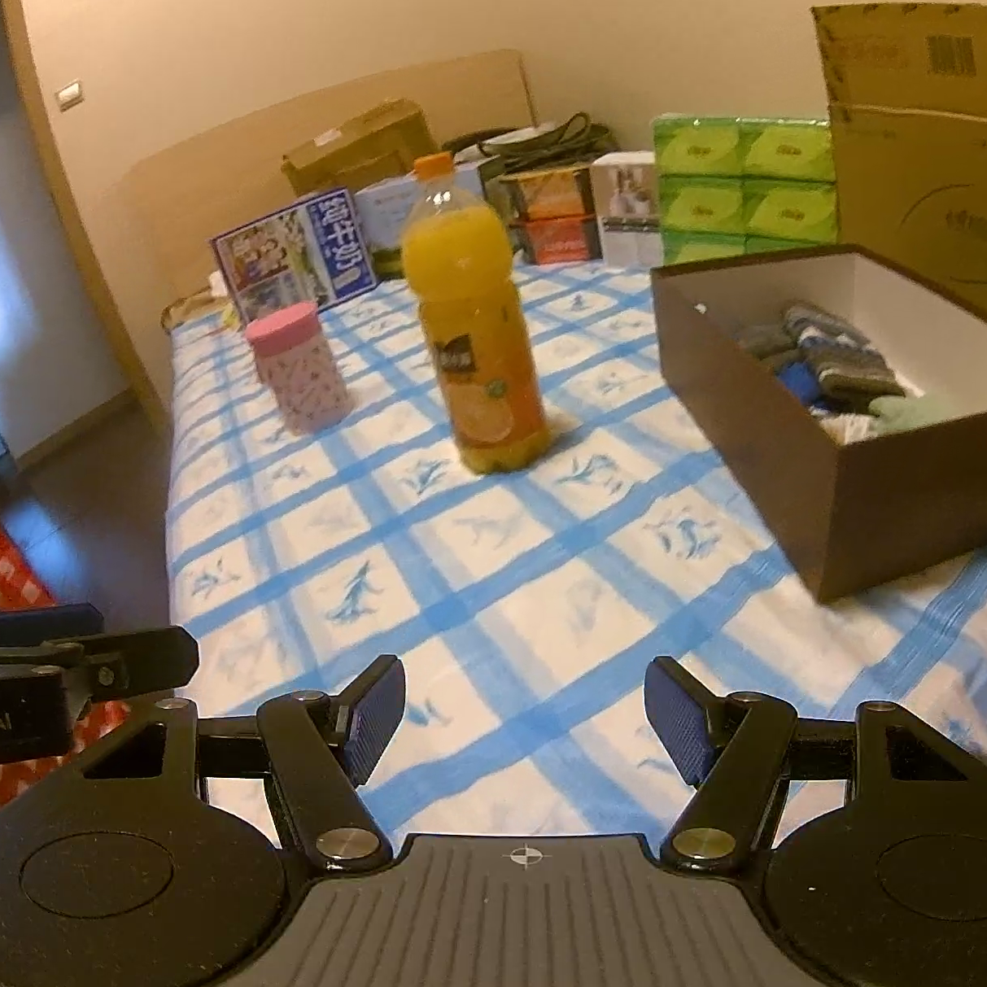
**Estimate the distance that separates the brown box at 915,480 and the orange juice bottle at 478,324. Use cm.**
Around 33.6cm.

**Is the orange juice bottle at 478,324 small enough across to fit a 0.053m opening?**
Nope.

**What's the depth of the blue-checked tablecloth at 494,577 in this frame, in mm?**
Around 437mm.

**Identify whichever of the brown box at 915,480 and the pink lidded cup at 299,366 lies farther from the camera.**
The pink lidded cup.

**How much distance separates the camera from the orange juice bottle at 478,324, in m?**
Around 0.464m.

